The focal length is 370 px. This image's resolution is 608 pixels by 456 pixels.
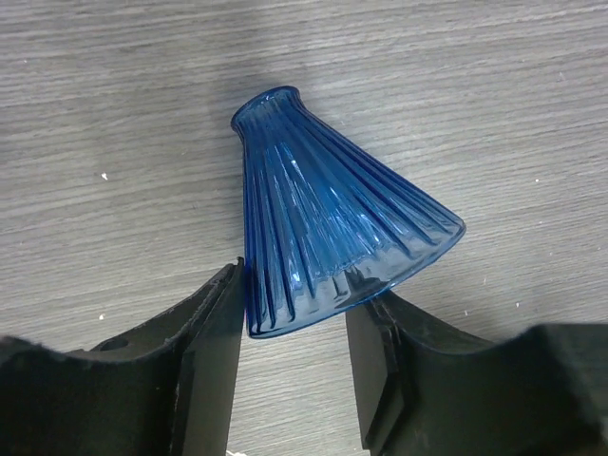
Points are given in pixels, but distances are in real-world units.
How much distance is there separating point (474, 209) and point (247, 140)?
0.13 meters

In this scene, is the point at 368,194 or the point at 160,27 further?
the point at 160,27

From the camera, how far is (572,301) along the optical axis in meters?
0.23

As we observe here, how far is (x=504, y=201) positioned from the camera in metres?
0.20

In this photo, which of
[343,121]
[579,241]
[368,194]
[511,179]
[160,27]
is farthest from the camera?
[579,241]

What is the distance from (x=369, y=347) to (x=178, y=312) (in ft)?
0.16

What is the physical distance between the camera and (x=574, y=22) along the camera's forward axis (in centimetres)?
17.5

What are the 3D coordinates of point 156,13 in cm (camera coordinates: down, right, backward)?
(-8.6, -5.9, -14.7)

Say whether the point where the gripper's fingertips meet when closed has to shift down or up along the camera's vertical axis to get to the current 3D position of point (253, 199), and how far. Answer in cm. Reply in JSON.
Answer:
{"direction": "up", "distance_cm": 3.0}

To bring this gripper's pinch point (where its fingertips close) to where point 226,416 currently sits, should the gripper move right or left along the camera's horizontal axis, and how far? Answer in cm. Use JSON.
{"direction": "left", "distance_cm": 1.9}

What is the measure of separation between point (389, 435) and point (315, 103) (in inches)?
5.34

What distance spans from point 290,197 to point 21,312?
0.491ft

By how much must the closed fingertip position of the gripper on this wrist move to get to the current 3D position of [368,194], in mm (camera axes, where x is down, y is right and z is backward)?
(-30, 25, 23)

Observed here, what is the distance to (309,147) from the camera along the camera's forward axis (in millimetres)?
139

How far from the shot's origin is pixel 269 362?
0.21 m

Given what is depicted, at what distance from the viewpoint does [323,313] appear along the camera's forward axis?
116mm

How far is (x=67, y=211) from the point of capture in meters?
0.17

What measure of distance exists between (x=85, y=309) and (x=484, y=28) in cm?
23.3

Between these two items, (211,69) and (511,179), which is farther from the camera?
(511,179)

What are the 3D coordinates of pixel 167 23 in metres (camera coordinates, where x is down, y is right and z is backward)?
(-0.083, -0.055, -0.149)

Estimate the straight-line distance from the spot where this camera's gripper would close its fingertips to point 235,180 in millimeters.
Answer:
57

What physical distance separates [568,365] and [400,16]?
0.551 feet

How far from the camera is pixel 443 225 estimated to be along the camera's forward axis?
0.12 metres

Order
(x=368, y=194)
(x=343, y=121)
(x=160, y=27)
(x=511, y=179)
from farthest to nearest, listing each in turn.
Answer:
1. (x=511, y=179)
2. (x=343, y=121)
3. (x=160, y=27)
4. (x=368, y=194)

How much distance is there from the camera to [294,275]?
0.12m

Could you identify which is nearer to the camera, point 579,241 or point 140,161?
point 140,161

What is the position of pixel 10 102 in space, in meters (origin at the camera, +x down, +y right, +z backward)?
(-0.052, -0.119, -0.150)
